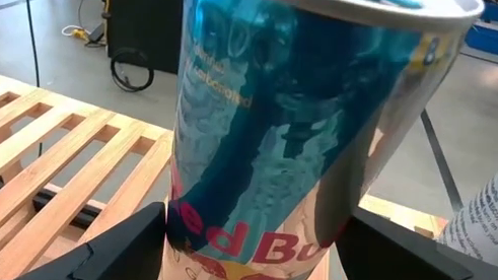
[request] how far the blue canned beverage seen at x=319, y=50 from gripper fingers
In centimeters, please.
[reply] 6.7 centimeters
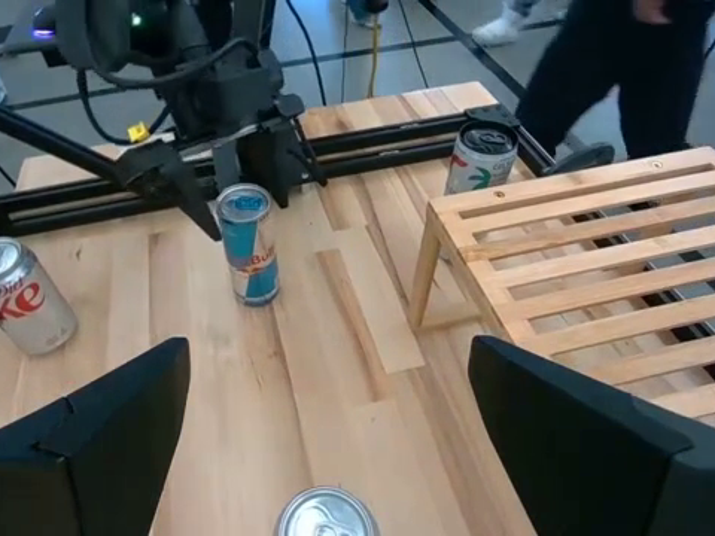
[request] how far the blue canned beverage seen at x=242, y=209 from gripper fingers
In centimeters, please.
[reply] 35.2 centimeters
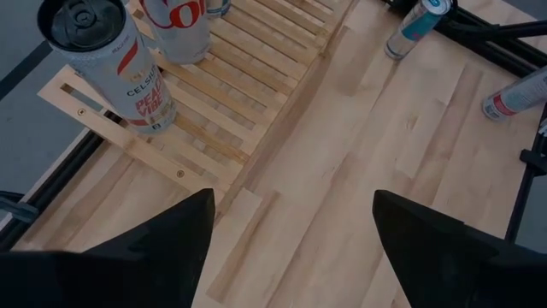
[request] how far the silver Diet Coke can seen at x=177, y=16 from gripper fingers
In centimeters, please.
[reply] 24.9 centimeters
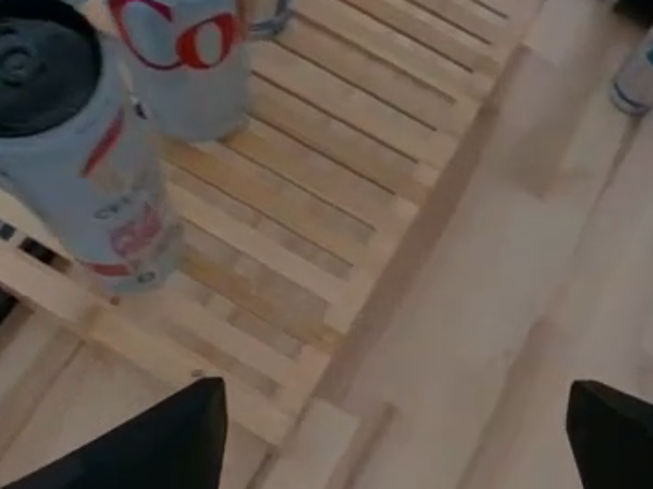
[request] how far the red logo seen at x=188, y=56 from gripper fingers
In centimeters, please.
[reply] 23.8 centimeters
